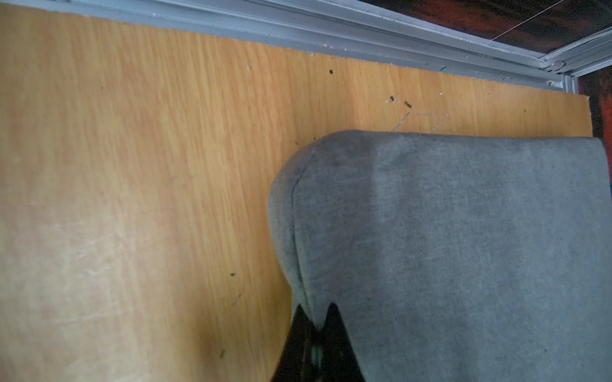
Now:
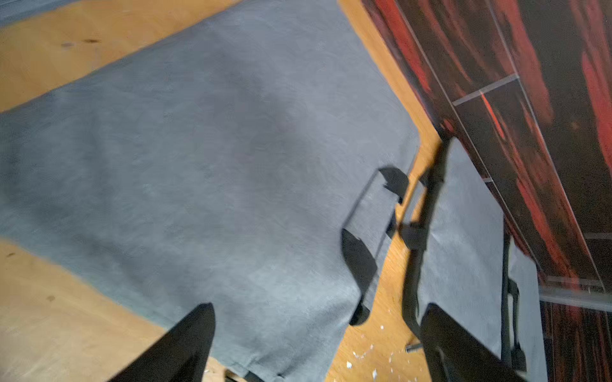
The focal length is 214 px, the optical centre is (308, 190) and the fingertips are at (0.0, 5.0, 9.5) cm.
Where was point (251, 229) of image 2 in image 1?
out of view
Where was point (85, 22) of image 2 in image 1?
[412, 87]
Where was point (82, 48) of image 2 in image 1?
[399, 107]
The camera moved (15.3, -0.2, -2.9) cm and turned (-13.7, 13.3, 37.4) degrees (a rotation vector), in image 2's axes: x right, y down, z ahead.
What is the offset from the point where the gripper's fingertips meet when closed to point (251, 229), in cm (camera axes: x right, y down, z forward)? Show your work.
Same point in image 1: out of view, so can't triangulate
Depth: about 18.5 cm
Right of the camera: about -4.9 cm
Down from the camera: about 3.1 cm
Offset = (right, down, depth) - fingertips = (-4.9, 3.1, 18.5) - (0.0, 5.0, 9.5) = (-4.9, -1.9, 9.0) cm
Between the fingers? no
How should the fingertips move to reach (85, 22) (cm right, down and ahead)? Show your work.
Same point in image 1: (412, 87)
Lens distortion: small
Corrected for the turn = (412, 87) rotated by (13.7, -13.3, -37.4) degrees = (262, -10)
Parallax in x = 262 - 85 = 177 px
Pixels from centre = 262 - 308 = -46 px
Depth = (focal length * move right - pixels from centre * move ahead) / parallax = (214 * 15.3 - (-46) * (-2.9)) / 177 = (3274.2 - 133.4) / 177 = 3140.8 / 177 = 17.7 cm
Right of the camera: about -18.5 cm
Down from the camera: about -13.1 cm
Offset = (right, down, depth) - fingertips = (-18.5, -13.1, 17.7) - (0.0, 5.0, 9.5) = (-18.5, -18.1, 8.2) cm
Between the fingers? no
